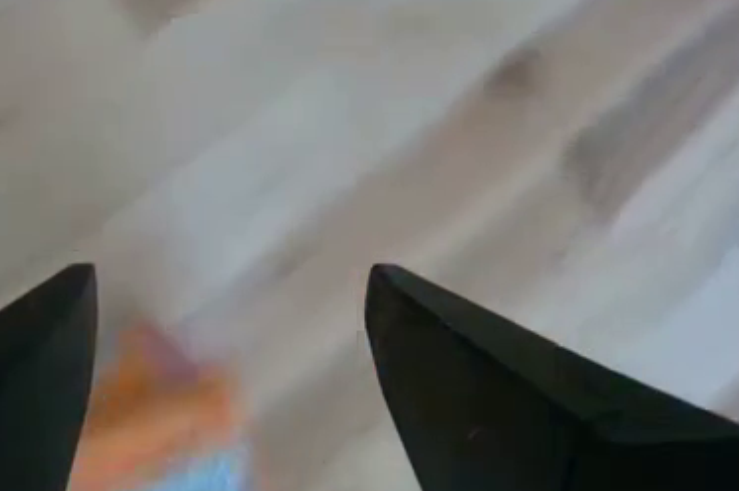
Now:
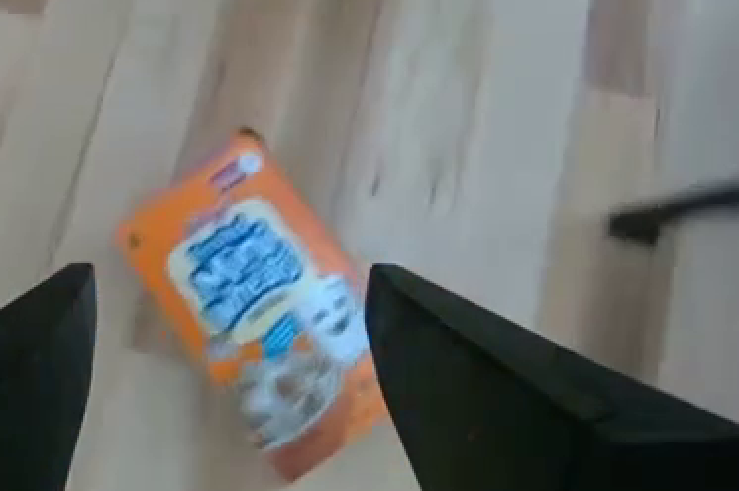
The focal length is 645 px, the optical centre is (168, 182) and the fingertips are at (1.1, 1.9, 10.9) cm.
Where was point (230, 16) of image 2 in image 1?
[346, 211]
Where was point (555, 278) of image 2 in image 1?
out of view
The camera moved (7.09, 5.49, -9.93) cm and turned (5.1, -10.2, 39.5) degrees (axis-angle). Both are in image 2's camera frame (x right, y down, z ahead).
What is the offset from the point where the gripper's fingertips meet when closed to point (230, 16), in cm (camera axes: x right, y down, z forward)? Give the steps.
Match in image 1: (346, 211)
Lens distortion: small
With the camera's turn undone = (346, 211) rotated by (-5.1, 10.2, -39.5) degrees = (463, 100)
Parallax in x = 463 − 230 = 233 px
Pixels from centre = 463 − 168 = 295 px
Depth = (focal length × move right − pixels from centre × move ahead) ÷ parallax = (645 × 7.09 − 295 × (-9.93)) ÷ 233 = (4573.05 − (-2929.35)) ÷ 233 = 7502.4 ÷ 233 = 32.2 cm
Right of the camera = (x − centre x) × depth ÷ focal length = (230 − 168) × 32.2 ÷ 645 = 3.1 cm
Down from the camera = (y − centre y) × depth ÷ focal length = (16 − 182) × 32.2 ÷ 645 = -8.3 cm
Offset = (right, down, depth) − fingertips = (3.1, -8.3, 32.2) − (1.1, 1.9, 10.9) = (2.0, -10.2, 21.3) cm
Is that point where the fingertips would close? no
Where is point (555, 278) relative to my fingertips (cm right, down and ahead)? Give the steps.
Match in image 1: out of view, so can't triangulate
Depth by eye ≈ 28.8 cm
Right of the camera ≈ 17.5 cm
Down from the camera ≈ 4.3 cm
Offset = (right, down, depth) − fingertips = (17.5, 4.3, 28.8) − (1.1, 1.9, 10.9) = (16.4, 2.4, 17.9) cm
Is that point where the fingertips would close? no
